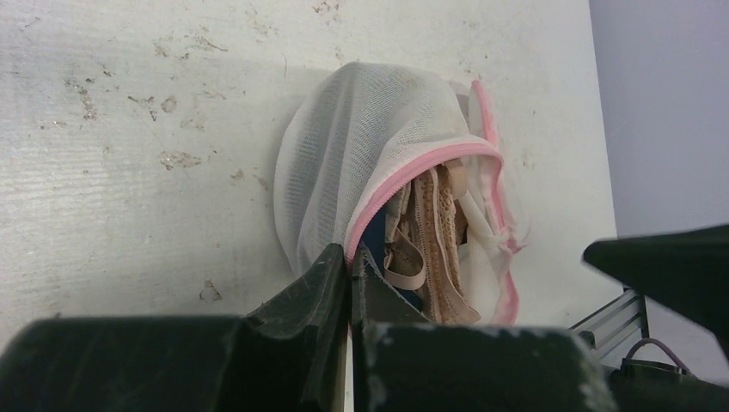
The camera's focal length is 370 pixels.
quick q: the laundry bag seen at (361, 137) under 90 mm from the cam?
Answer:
No.
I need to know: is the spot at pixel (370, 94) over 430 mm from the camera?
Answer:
No.
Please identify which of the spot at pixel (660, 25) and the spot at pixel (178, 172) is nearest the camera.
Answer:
spot at pixel (178, 172)
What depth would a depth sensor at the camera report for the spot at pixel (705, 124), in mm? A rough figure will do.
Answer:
539
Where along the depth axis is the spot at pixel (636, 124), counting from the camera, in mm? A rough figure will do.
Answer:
604
